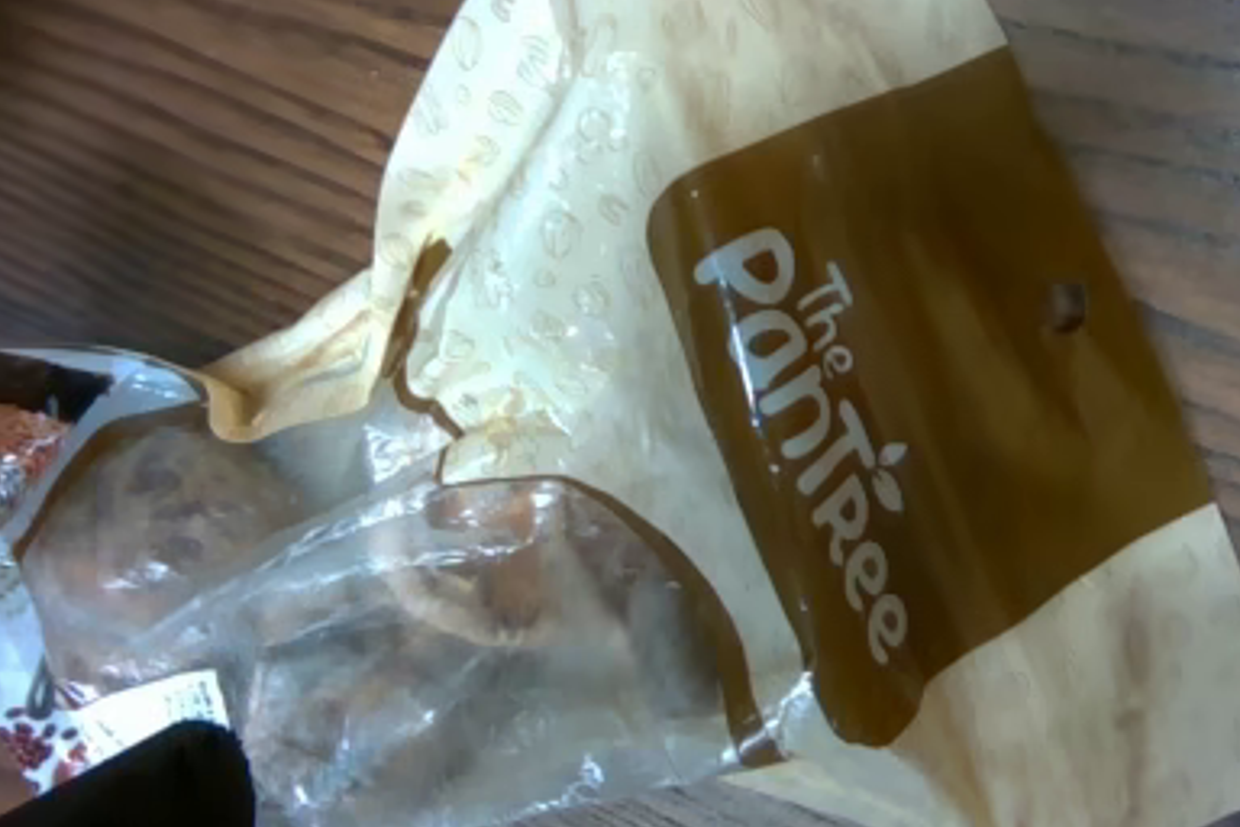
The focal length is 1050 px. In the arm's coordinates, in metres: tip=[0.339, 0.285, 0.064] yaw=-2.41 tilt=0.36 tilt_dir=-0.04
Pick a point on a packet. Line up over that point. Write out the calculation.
Packet: at (708, 476)
Spot straight below the gripper: (820, 659)
Error right in the picture ≈ -0.015 m
Error up in the picture ≈ 0.020 m
Picture right, in the arm's axes = (cos(yaw), sin(yaw)) = (cos(-2.41), sin(-2.41)) = (-0.744, -0.668)
Picture up, in the arm's axes = (-sin(yaw), cos(yaw)) = (0.668, -0.744)
Move = error right · picture right + error up · picture up = -0.015 · (-0.744, -0.668) + 0.020 · (0.668, -0.744) = (0.025, -0.005) m
Goal = tip + move = (0.339, 0.285) + (0.025, -0.005) = (0.364, 0.280) m
Distance to move = √(0.025² + (-0.005)²) = 0.025 m
Lined up already (within 0.02 m)? 0.025 ≥ 0.02, so no
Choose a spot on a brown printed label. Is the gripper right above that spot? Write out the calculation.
Brown printed label: at (921, 363)
Spot straight below the gripper: (820, 659)
Error right in the picture ≈ 0.009 m
Error up in the picture ≈ 0.032 m
Picture right, in the arm's axes = (cos(yaw), sin(yaw)) = (cos(-2.41), sin(-2.41)) = (-0.744, -0.668)
Picture up, in the arm's axes = (-sin(yaw), cos(yaw)) = (0.668, -0.744)
Move = error right · picture right + error up · picture up = 0.009 · (-0.744, -0.668) + 0.032 · (0.668, -0.744) = (0.015, -0.030) m
Goal = tip + move = (0.339, 0.285) + (0.015, -0.030) = (0.354, 0.255) m
Distance to move = √(0.015² + (-0.030)²) = 0.034 m
Lined up (within 0.02 m)? 0.034 ≥ 0.02, so no
